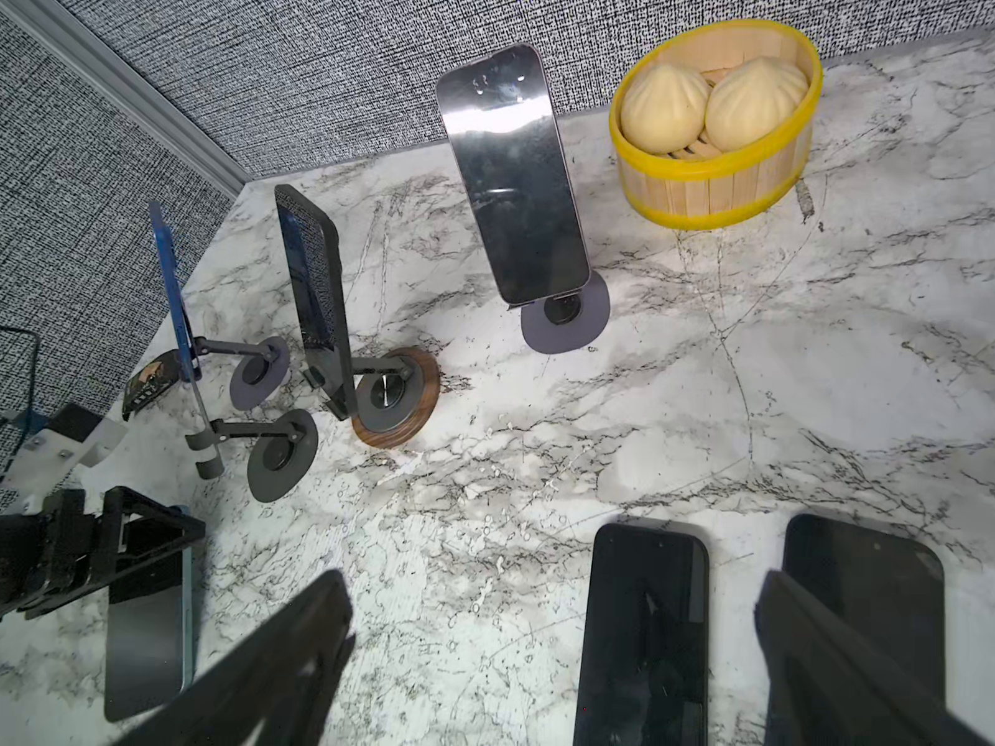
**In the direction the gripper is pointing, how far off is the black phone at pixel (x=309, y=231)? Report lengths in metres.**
0.204 metres

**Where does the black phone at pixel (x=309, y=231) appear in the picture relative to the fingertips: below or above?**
above

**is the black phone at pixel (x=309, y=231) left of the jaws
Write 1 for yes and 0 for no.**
1

